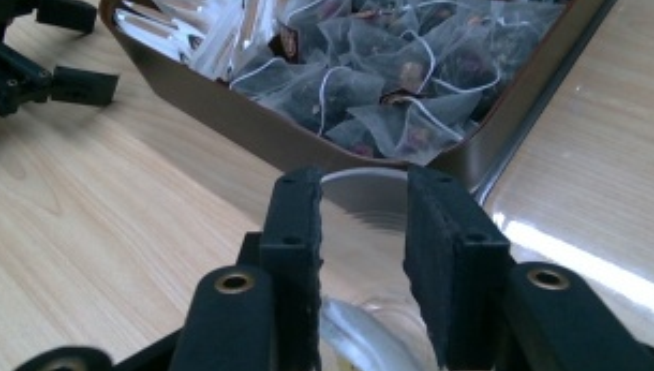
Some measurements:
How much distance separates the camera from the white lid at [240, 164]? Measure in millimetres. I can't spot any white lid.
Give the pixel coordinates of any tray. [224, 119]
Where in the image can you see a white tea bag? [367, 354]
